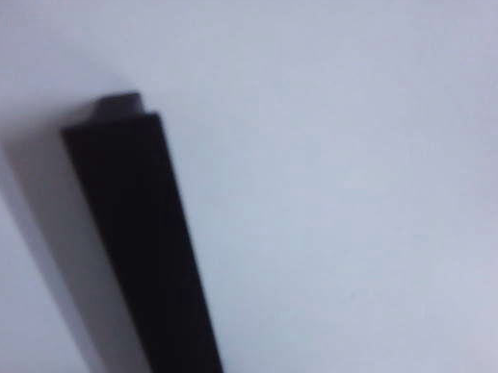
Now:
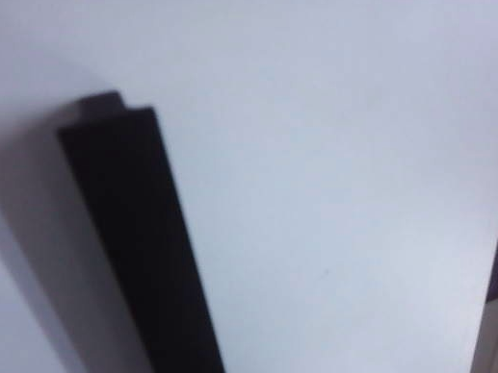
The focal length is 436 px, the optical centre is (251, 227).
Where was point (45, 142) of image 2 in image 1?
moved
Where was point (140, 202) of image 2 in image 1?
moved
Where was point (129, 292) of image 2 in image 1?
on the gripper
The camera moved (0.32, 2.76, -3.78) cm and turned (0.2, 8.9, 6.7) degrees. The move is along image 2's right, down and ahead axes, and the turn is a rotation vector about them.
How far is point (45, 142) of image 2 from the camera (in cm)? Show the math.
Match in image 1: it moved, so can't triangulate
Estimated depth ≈ 6.7 cm
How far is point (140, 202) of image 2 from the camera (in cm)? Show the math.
Match in image 1: it moved, so can't triangulate
Estimated depth ≈ 6.6 cm
